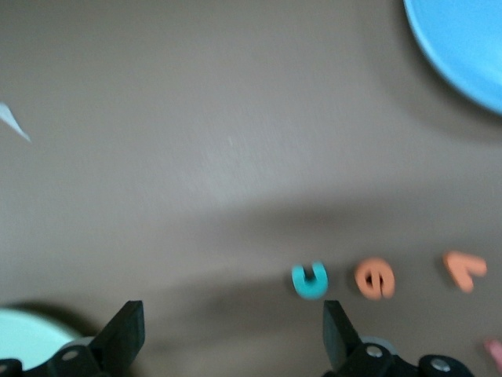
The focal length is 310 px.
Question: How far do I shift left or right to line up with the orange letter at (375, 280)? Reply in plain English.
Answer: Laterally, the orange letter at (375, 280) lies away from the gripper tips by 9.5 cm right.

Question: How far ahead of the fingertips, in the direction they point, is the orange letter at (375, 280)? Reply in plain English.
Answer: Projected onto the approach axis, the distance from the fingertips to the orange letter at (375, 280) comes to 4.7 cm.

